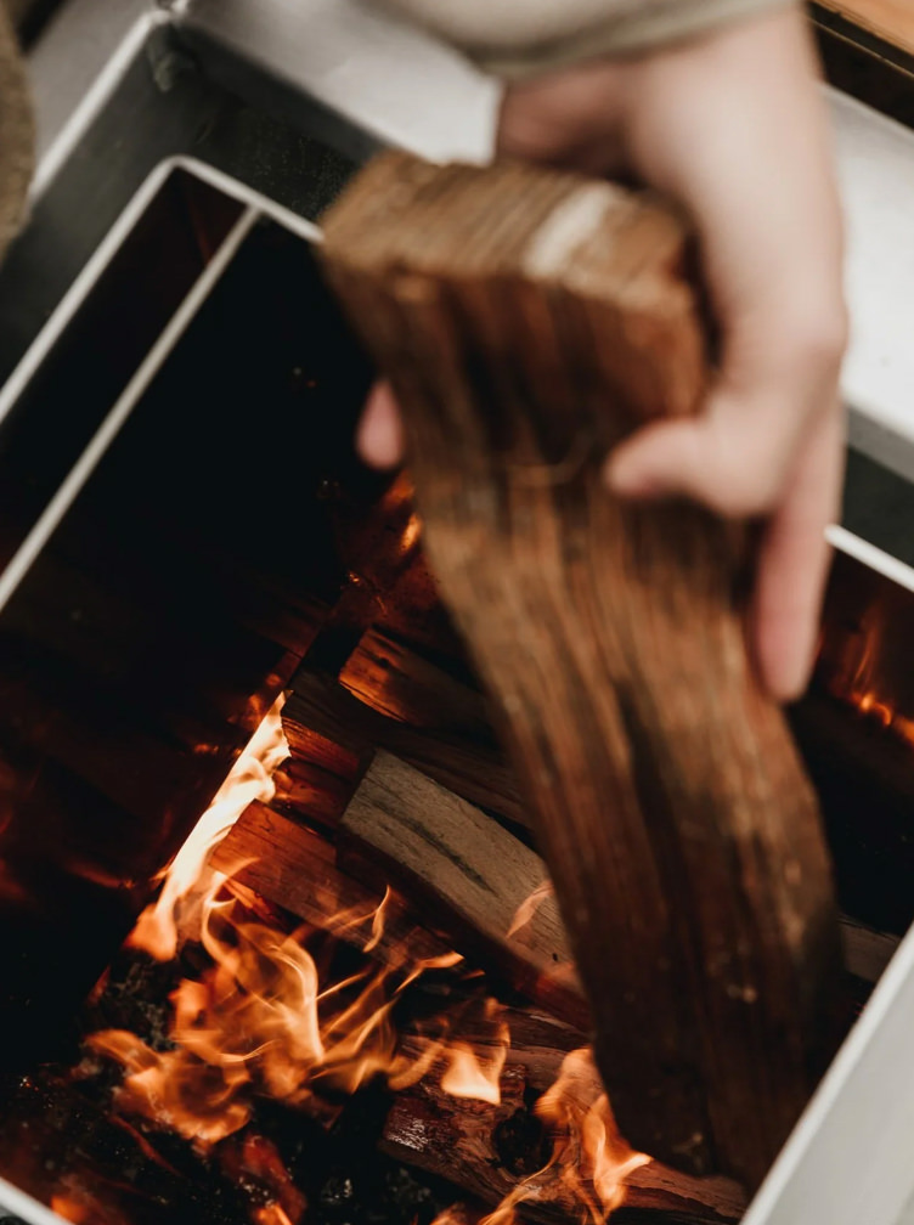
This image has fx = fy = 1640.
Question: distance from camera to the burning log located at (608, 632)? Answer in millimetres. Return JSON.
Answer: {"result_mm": 439}

